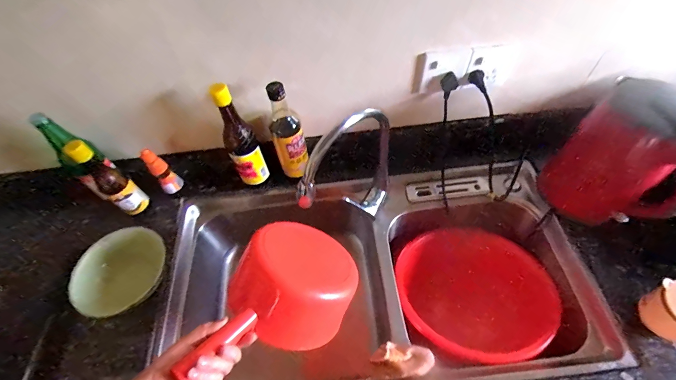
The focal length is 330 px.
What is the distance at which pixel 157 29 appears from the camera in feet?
1.845

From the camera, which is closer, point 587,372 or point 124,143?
point 587,372

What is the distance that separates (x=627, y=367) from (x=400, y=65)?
628mm

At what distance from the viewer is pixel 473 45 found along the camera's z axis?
60.4cm

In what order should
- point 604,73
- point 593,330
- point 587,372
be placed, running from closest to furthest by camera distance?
point 587,372
point 593,330
point 604,73

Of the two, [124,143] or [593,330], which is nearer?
[593,330]

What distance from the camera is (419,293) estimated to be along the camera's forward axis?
0.710 metres

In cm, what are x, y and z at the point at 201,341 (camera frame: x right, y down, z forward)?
(-18.2, 20.2, 43.5)

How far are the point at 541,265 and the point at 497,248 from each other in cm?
8.7

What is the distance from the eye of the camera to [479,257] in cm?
72.8

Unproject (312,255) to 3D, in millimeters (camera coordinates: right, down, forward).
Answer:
(-41, 105, 526)

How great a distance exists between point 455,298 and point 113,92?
2.694ft

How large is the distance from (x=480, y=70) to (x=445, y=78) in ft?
0.231

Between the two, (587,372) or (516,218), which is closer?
(587,372)

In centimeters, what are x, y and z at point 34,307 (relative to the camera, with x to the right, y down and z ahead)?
(-51.8, 20.1, 55.7)

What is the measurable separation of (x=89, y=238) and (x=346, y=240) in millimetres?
590

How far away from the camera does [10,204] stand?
628mm

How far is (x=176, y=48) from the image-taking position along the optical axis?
26.47 inches

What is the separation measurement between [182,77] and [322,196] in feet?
1.400

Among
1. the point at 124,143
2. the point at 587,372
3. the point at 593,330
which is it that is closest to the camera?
the point at 587,372

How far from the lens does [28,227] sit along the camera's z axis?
2.168ft

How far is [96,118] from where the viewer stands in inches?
27.69

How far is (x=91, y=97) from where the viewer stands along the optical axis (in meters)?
0.624
